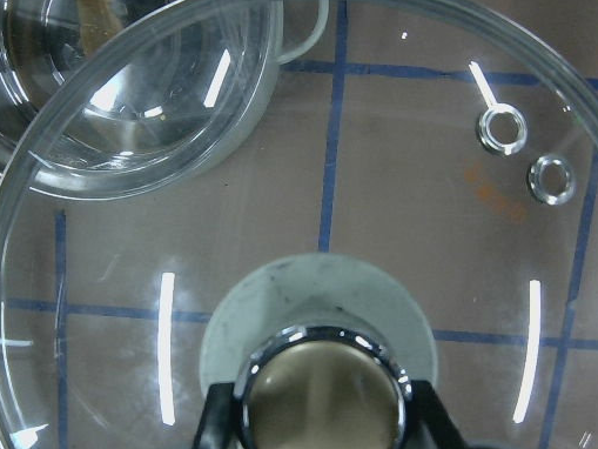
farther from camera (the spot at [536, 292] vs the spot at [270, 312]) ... The spot at [536, 292].
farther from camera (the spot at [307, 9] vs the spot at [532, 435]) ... The spot at [532, 435].
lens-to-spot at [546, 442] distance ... 0.55 m.
